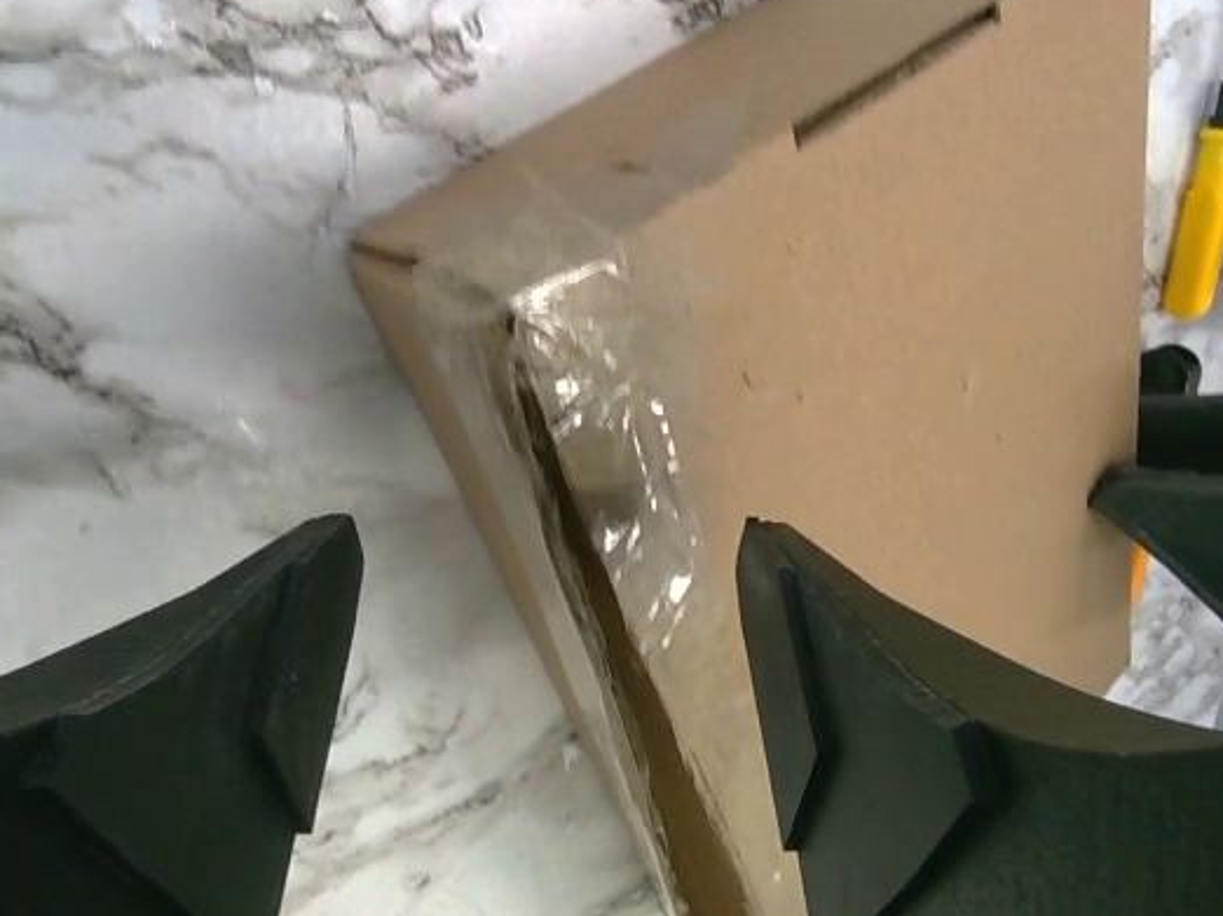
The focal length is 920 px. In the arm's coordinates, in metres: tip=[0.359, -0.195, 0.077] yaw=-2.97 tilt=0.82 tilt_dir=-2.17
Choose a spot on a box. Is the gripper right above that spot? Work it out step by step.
Box: pixel (811, 279)
Going straight down, the gripper lands at: (383, 440)
Gap right in the image ~ 0.061 m
Gap up in the image ~ 0.036 m
Image right, in the arm's axes = (cos(yaw), sin(yaw)) = (cos(-2.97), sin(-2.97)) = (-0.985, -0.171)
Image up, in the arm's axes = (-sin(yaw), cos(yaw)) = (0.171, -0.985)
Move = gap right * image right + gap up * image up = 0.061 * (-0.985, -0.171) + 0.036 * (0.171, -0.985) = (-0.054, -0.046) m
New position = tip + move = (0.359, -0.195) + (-0.054, -0.046) = (0.305, -0.241) m
Length of the move = sqrt((-0.054)**2 + (-0.046)**2) = 0.071 m
Lined up (within 0.02 m)? 0.071 >= 0.02, so no
